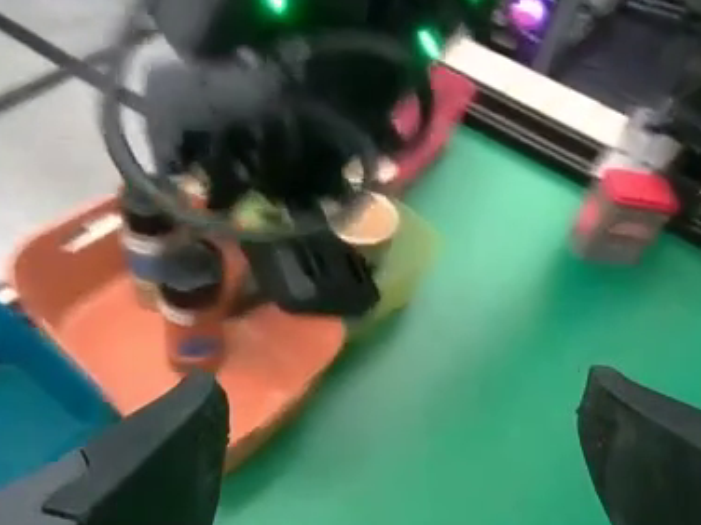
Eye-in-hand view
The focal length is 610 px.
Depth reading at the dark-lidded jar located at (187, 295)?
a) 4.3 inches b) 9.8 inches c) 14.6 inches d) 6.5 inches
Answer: c
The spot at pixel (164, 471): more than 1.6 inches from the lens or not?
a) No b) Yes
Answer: b
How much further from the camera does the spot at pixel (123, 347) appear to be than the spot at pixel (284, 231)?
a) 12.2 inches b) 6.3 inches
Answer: b
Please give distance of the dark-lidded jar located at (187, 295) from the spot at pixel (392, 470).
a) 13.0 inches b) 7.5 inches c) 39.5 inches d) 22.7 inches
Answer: b
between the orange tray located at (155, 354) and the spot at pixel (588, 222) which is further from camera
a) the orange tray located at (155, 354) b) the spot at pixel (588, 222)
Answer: b
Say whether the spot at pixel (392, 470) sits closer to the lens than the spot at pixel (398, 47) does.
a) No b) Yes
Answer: a
